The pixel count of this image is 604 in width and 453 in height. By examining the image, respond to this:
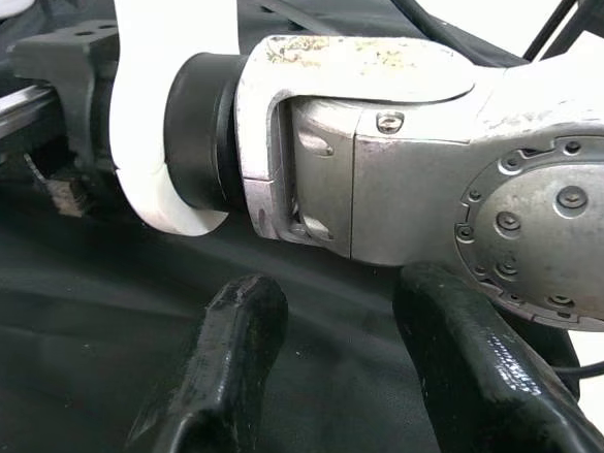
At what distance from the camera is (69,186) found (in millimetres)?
112

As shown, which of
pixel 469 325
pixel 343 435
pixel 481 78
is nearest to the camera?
pixel 469 325

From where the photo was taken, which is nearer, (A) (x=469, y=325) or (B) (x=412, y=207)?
(A) (x=469, y=325)

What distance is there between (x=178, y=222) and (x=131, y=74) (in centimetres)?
3.9

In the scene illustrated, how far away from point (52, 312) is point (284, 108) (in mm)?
97

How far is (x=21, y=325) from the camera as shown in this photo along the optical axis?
0.12 m

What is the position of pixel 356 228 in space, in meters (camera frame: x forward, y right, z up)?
(0.104, 0.014, -0.001)

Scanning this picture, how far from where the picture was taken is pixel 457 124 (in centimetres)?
8.7

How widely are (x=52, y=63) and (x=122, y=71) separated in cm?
2.3

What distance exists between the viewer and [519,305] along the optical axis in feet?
0.33

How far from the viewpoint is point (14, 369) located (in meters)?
0.12

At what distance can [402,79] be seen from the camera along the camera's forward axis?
8.8 cm

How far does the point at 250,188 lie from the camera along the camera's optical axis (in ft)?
0.33

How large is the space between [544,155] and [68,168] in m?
0.12

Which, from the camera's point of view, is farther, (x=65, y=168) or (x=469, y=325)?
(x=65, y=168)

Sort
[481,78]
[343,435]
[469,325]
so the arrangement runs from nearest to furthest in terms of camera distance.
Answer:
[469,325]
[481,78]
[343,435]

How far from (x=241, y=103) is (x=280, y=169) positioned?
0.02m

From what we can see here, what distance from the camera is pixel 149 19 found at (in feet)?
0.30

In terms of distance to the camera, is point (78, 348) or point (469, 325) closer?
point (469, 325)

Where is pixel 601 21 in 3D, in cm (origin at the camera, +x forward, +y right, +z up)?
(51.8, 36.9, 25.4)

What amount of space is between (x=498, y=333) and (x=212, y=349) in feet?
0.14

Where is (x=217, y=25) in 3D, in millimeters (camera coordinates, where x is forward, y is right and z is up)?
(108, -22, 52)

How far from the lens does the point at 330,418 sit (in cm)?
12.6
